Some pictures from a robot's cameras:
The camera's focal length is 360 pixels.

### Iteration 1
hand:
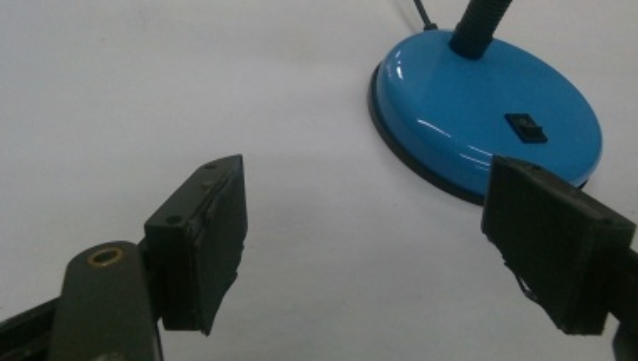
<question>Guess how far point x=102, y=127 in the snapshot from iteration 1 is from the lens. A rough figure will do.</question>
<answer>Roughly 18 centimetres.</answer>

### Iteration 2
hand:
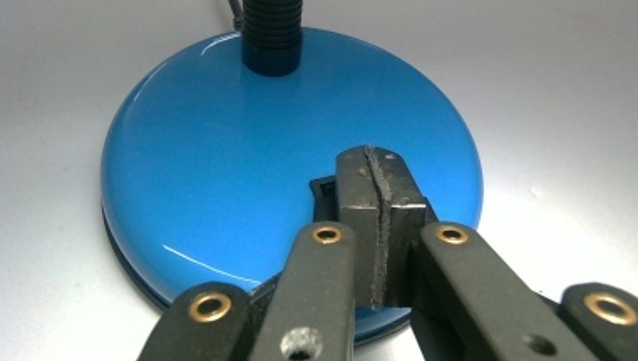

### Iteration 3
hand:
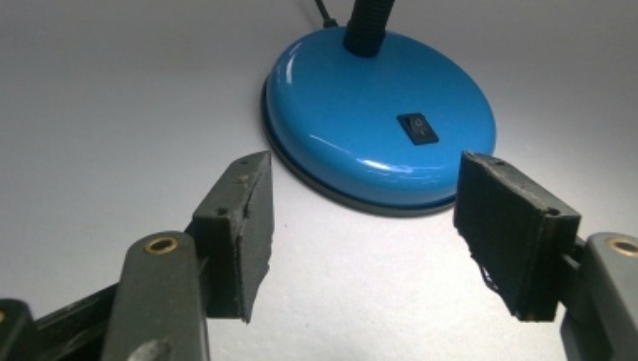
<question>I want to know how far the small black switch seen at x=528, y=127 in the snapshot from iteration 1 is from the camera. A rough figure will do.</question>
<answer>Roughly 19 centimetres.</answer>
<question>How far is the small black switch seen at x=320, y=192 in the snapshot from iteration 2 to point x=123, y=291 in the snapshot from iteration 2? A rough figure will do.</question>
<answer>Roughly 7 centimetres.</answer>
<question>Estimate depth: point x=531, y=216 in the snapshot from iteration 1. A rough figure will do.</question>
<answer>Roughly 8 centimetres.</answer>
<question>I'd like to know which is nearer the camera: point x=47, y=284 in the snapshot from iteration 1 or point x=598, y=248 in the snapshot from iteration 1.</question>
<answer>Point x=598, y=248 in the snapshot from iteration 1.</answer>
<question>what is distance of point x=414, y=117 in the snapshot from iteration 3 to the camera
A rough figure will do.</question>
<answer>Roughly 19 centimetres.</answer>
